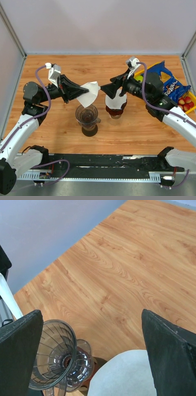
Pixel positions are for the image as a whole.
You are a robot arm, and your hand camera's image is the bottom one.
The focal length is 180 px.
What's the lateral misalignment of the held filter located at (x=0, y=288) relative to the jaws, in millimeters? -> 78 millimeters to the left
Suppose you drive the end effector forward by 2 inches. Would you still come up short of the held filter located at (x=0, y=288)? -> No
